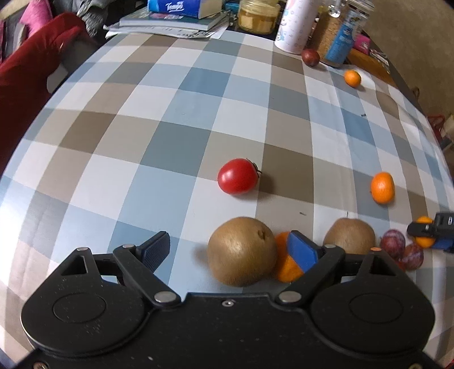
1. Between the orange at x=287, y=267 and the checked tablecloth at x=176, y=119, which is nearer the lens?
The orange.
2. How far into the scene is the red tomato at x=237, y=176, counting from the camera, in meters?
0.189 meters.
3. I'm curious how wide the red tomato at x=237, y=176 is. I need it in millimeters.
40 millimeters.
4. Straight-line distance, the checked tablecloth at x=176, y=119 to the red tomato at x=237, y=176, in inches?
4.6 inches.
